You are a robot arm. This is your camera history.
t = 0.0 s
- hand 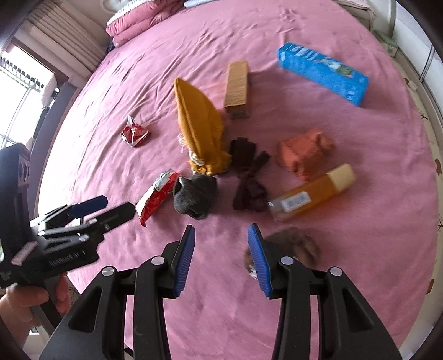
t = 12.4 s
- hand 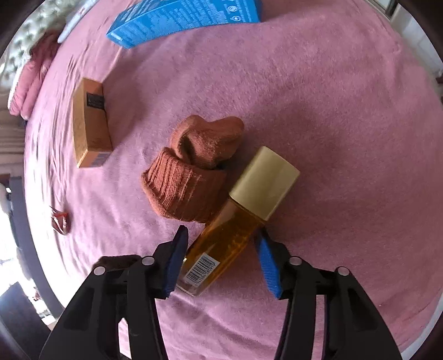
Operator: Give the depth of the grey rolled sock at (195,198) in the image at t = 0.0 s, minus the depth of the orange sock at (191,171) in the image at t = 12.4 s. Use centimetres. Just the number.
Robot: 10.3
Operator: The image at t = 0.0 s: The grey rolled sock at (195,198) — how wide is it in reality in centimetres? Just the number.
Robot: 5.8
